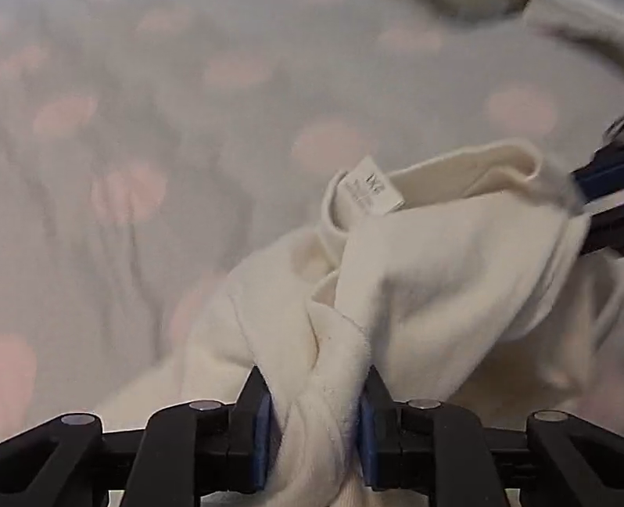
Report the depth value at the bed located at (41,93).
55.5cm
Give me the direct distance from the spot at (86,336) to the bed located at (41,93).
31.8cm
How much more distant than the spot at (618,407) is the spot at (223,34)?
26.7cm
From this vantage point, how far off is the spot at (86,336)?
37.4cm
